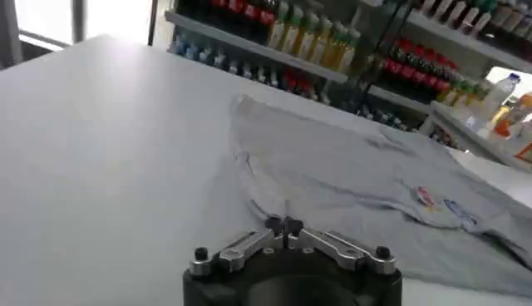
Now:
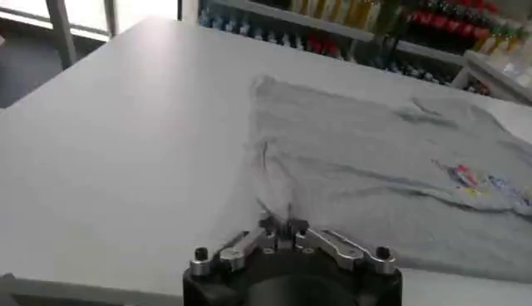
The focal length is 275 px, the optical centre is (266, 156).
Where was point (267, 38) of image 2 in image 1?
[242, 70]
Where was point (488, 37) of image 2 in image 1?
[450, 91]
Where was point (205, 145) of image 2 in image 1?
[137, 205]
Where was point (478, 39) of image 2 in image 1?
[441, 91]
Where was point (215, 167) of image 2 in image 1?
[144, 240]
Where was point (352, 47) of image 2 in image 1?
[326, 88]
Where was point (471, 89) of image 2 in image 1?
[435, 137]
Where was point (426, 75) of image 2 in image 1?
[395, 120]
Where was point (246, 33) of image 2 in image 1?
[221, 63]
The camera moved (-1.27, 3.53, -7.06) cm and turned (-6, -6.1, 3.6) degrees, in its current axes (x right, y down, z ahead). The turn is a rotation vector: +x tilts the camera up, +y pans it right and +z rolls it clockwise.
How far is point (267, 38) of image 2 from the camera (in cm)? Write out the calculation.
In image 1: (242, 70)
Lens distortion: small
Without the rotation = (242, 70) rotated by (6, 6.1, -3.6) degrees = (265, 39)
Shift in x = 265 - 267 = -2 px, too small to triangulate
Estimated depth ≈ 139.4 cm
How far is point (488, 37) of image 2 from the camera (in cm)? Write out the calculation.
In image 1: (450, 91)
Lens distortion: small
Without the rotation = (450, 91) rotated by (6, 6.1, -3.6) degrees = (497, 39)
Shift in x = 497 - 488 = 9 px, too small to triangulate
Estimated depth ≈ 133.8 cm
